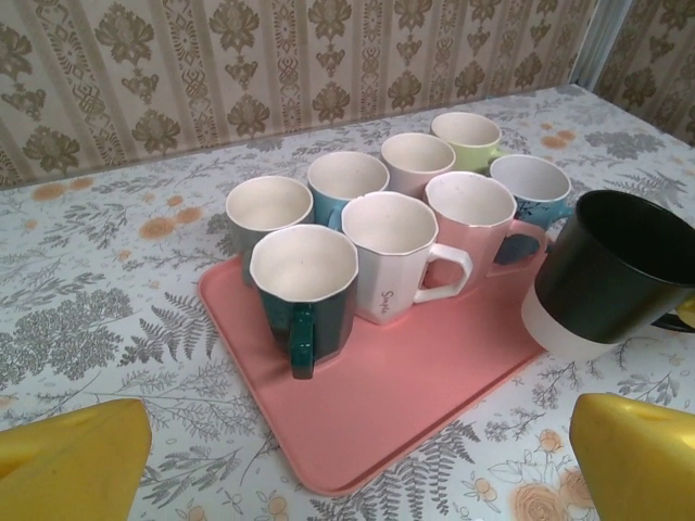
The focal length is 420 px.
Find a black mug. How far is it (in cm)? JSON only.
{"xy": [614, 271], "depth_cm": 25.7}
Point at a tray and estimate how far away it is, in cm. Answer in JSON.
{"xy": [379, 402], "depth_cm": 36.2}
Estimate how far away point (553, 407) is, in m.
0.366
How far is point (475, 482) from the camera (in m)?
0.322
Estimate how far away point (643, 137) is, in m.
0.707
